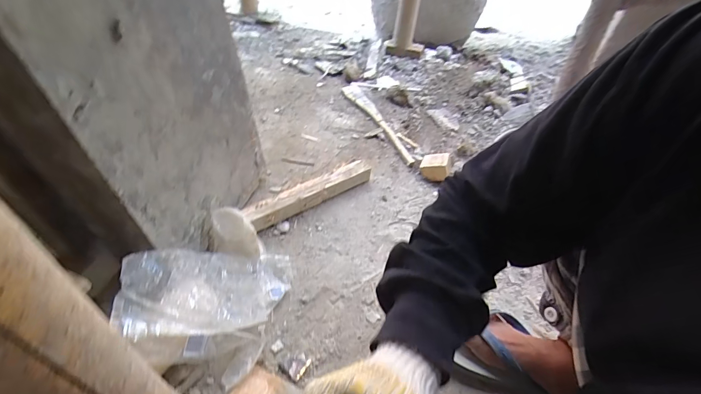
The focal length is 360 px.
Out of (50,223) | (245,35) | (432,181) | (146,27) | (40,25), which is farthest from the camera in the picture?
(245,35)

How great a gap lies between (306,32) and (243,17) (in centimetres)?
24.8

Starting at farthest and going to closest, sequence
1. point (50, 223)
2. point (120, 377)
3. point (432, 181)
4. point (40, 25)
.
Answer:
point (432, 181), point (50, 223), point (40, 25), point (120, 377)

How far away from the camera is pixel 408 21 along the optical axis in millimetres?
1206

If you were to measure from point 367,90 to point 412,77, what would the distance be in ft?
0.576

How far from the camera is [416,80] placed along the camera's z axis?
114.8 cm

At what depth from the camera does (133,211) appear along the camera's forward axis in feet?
1.457

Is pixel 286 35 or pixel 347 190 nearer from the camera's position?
pixel 347 190

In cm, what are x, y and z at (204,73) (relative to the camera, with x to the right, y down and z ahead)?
(-21.6, -18.4, 52.8)

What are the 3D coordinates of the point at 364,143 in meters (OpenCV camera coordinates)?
(0.034, -0.134, 0.891)

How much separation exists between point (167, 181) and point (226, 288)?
172 mm

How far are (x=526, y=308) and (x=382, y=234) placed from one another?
0.274 m

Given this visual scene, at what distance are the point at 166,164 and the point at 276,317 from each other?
0.897 feet

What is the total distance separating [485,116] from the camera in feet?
3.288

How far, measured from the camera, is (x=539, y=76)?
122.9 centimetres

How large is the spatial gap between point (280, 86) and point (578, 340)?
0.962 m

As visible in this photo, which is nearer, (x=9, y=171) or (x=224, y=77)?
(x=9, y=171)

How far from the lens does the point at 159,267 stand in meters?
0.477

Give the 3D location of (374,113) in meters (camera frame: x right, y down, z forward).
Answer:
(0.066, -0.225, 0.956)

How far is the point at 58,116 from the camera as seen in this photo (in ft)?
1.121

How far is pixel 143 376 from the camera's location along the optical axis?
0.914 feet

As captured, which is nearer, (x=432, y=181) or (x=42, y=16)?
(x=42, y=16)

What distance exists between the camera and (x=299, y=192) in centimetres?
69.1
